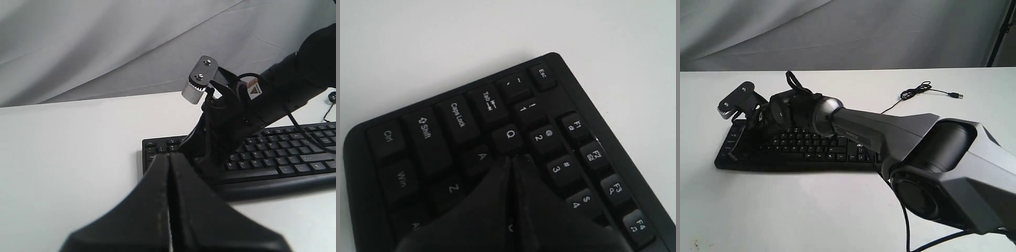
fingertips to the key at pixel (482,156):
1 inch
